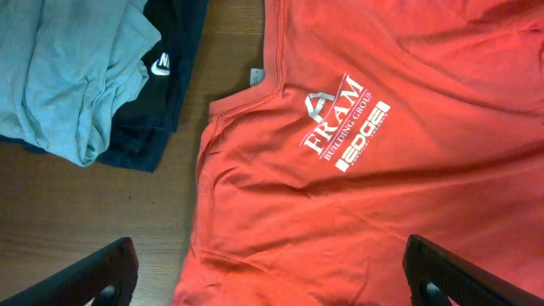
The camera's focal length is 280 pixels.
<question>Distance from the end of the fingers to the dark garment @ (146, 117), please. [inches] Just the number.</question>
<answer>9.9</answer>
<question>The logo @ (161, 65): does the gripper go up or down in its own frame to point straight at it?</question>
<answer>up</answer>
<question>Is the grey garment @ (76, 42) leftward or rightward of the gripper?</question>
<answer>left</answer>
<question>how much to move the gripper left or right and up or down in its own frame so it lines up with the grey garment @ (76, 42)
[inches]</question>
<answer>left: 6.8, up: 2.1</answer>
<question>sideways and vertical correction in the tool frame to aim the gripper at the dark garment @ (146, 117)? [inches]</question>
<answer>left: 5.3, down: 0.9</answer>
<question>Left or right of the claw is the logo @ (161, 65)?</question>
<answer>left</answer>
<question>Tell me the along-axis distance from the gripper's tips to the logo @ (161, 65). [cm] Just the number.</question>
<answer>22.6</answer>
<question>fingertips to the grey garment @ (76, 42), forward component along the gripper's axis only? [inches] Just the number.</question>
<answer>7.5</answer>
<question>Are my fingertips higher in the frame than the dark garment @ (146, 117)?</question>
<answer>no</answer>
